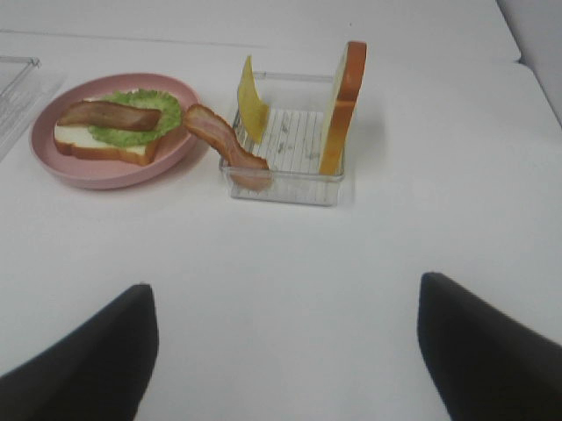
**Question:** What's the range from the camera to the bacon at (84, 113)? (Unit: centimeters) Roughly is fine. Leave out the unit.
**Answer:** 55

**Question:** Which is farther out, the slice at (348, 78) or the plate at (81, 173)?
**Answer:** plate

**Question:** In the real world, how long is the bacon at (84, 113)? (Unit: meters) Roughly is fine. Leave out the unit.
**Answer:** 0.12

